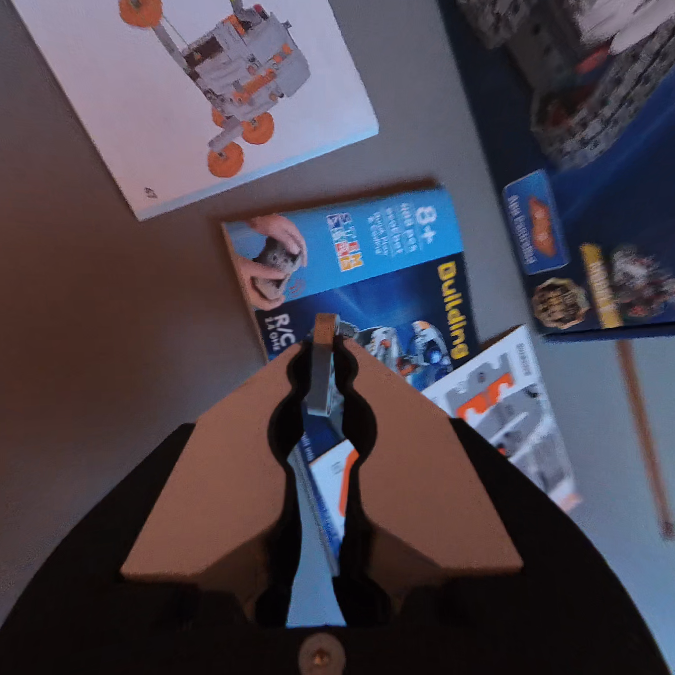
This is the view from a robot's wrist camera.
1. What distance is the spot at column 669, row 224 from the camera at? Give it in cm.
18.9
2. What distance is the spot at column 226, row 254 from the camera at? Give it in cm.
16.6
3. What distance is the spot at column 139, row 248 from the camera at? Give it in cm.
14.9
